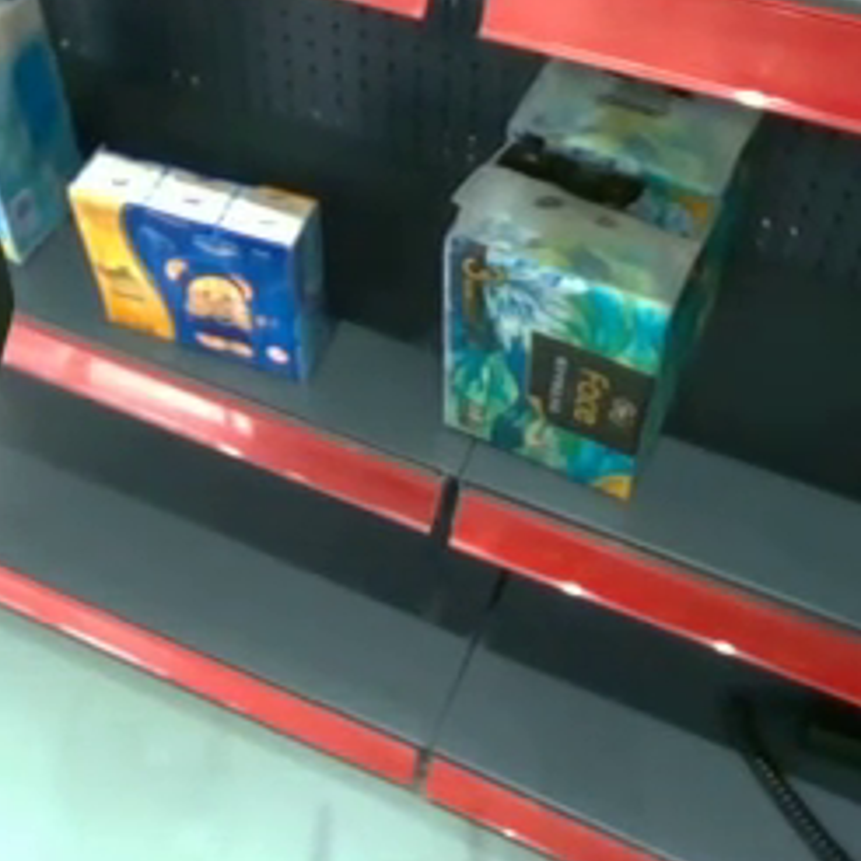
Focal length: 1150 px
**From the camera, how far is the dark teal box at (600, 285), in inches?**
23.6in

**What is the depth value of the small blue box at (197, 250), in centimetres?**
71.6cm

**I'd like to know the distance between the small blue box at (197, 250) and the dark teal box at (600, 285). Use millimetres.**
257mm

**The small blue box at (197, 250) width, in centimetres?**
16.3cm

